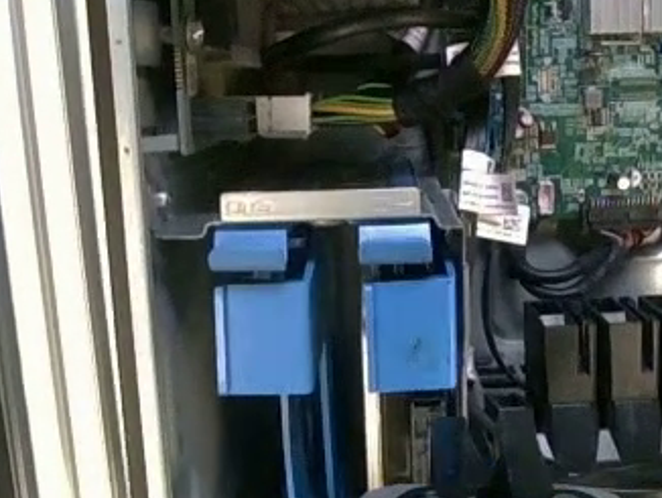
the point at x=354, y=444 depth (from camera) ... 0.24 meters
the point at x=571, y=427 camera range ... 0.25 meters
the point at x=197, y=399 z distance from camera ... 0.20 meters
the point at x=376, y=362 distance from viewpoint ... 0.19 meters
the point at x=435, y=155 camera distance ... 0.26 meters
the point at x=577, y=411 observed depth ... 0.25 meters
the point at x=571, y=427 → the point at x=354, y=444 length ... 0.07 meters
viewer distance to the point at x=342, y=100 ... 0.24 meters
